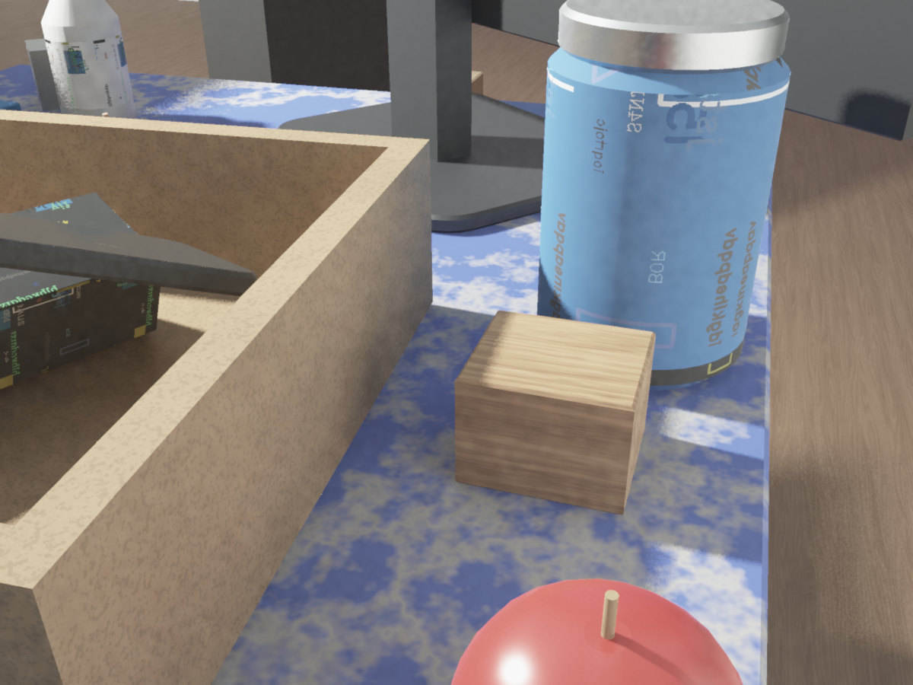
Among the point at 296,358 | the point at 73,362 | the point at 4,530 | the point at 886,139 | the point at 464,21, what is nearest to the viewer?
the point at 4,530

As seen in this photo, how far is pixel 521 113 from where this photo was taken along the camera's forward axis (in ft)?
2.12

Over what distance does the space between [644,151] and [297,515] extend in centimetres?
16.1

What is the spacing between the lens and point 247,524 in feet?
0.79

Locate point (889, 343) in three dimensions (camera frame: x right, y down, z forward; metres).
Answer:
(0.838, 0.002, 1.759)

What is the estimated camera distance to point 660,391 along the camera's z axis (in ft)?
1.14

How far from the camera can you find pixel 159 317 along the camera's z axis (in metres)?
0.39

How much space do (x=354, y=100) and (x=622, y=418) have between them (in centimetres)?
51.1

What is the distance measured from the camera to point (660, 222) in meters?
0.31

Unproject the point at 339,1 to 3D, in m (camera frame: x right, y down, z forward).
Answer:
(-0.196, -0.572, 1.527)

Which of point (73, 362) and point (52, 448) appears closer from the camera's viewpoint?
point (52, 448)

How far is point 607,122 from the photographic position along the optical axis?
300mm

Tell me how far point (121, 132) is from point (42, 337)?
107mm

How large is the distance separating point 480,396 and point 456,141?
0.31 meters

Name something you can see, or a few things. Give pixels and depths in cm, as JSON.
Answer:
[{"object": "jar", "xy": [661, 171], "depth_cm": 30.0}]

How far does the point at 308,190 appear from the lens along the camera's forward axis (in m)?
0.39

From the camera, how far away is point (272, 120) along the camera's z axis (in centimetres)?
66.9

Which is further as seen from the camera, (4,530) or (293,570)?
(293,570)
